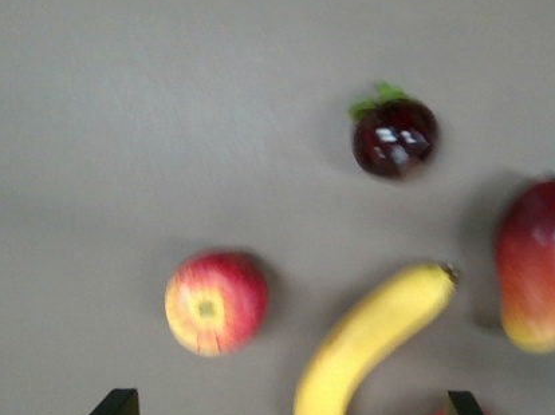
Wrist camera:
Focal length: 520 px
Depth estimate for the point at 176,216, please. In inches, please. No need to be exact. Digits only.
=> 17
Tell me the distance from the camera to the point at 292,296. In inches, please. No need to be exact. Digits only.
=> 16
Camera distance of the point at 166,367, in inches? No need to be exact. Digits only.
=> 17
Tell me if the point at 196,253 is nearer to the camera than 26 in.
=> Yes.
